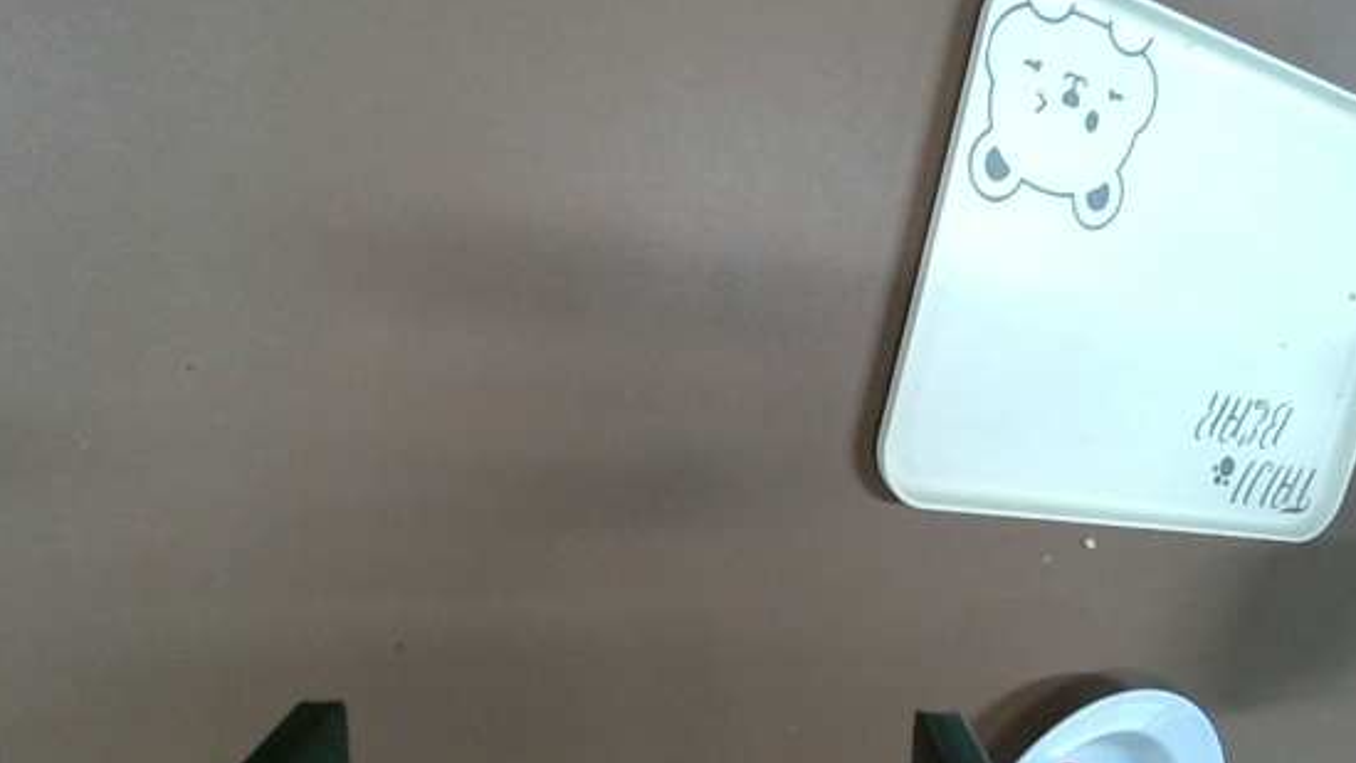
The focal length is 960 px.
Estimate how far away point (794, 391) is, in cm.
44.4
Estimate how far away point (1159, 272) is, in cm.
52.0
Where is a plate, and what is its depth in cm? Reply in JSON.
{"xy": [1181, 228], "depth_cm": 52.0}
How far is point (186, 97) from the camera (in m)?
0.319
